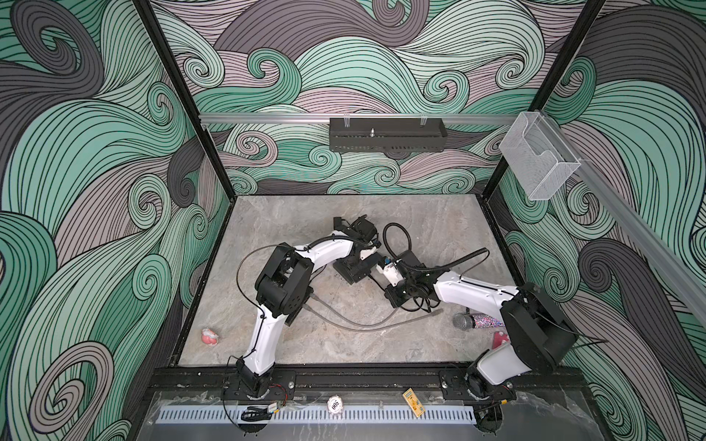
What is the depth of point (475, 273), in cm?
98.0
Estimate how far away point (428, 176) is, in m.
1.231
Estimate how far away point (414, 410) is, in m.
0.699
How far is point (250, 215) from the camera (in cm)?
117.7
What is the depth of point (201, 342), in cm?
80.0
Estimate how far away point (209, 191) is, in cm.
110.6
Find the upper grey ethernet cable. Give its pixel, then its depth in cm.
(338, 313), 88.6 cm
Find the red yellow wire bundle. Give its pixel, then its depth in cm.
(286, 397), 72.0 cm
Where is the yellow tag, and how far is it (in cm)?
(419, 408), 70.1 cm
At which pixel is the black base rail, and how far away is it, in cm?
(281, 383), 75.4 cm
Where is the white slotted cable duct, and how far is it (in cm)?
(341, 414), 70.6 cm
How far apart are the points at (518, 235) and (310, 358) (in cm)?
90.8
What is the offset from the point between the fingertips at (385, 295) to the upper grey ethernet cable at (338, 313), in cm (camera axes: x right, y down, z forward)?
-15.9, 5.6, -1.3
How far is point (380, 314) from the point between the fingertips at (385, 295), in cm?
6.6
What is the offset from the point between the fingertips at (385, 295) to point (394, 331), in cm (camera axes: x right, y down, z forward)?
2.0, 10.2, -4.9
